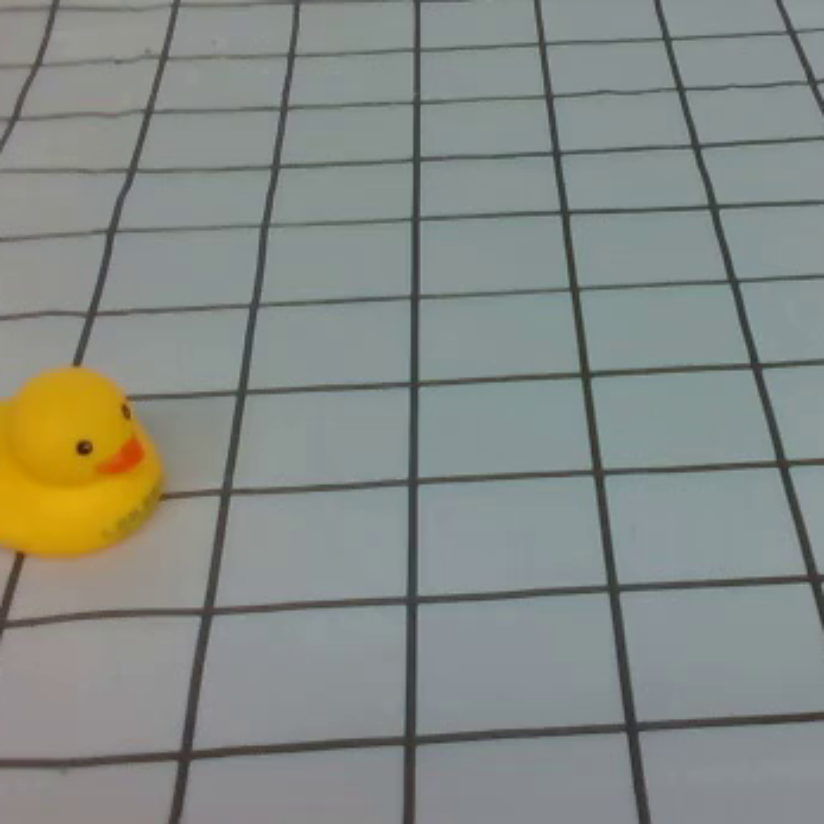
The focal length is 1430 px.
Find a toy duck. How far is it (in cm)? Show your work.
Pixel: (55, 459)
Edges: (14, 396), (98, 550)
Span in the image = sqrt((98 - 14)**2 + (550 - 396)**2) = 175 px
Real span ~ 3.6 cm
Distance = focal length * real span / span in the image = 1430 * 3.6 / 175 = 29.4 cm
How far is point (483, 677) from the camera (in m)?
0.278
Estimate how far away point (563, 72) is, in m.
0.450
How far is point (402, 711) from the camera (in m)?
0.273
